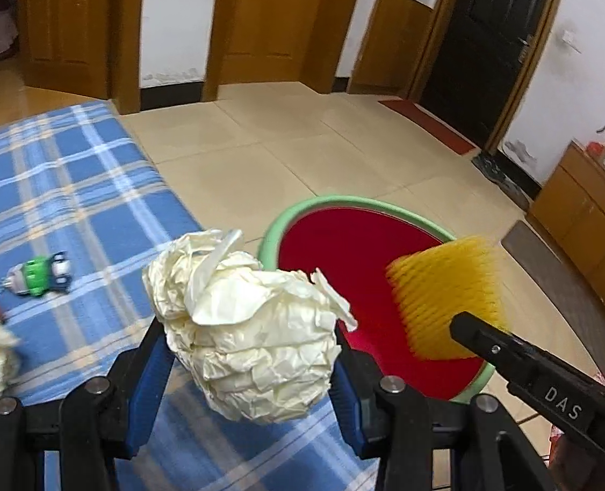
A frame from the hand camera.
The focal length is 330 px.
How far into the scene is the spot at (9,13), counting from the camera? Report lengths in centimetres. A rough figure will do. Somewhere near 146 centimetres.
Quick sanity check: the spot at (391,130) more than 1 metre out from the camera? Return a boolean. true
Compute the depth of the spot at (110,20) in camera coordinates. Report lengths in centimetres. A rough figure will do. I'd estimate 109 centimetres.
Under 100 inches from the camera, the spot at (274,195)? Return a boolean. true
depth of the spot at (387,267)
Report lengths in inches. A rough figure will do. Maybe 16 inches.
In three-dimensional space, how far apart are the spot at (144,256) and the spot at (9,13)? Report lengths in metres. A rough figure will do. Approximately 3.41 metres.
